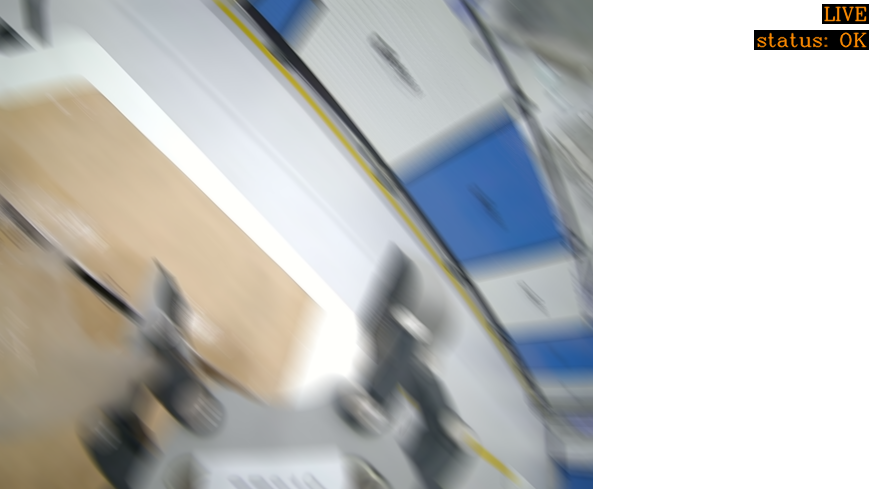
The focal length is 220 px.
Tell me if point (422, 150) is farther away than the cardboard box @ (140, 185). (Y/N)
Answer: Y
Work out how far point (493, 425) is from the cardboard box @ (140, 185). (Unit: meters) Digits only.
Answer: 3.42
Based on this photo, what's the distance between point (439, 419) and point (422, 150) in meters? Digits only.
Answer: 2.26
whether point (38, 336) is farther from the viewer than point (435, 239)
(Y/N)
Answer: N
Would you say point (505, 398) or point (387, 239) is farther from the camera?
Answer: point (505, 398)
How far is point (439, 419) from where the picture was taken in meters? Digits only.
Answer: 0.06
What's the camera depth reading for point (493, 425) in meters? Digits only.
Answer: 2.05
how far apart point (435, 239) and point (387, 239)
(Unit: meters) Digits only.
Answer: 0.91
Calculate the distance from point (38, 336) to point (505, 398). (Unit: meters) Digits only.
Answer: 3.82
